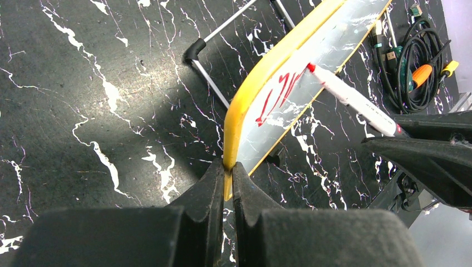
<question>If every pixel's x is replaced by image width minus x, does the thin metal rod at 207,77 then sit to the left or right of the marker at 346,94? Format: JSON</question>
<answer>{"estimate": "right"}</answer>
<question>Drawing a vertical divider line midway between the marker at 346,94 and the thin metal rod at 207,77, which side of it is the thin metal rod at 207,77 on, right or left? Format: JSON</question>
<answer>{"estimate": "left"}</answer>
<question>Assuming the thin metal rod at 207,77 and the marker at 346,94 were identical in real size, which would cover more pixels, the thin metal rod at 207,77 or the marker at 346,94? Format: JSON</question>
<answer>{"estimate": "the marker"}</answer>
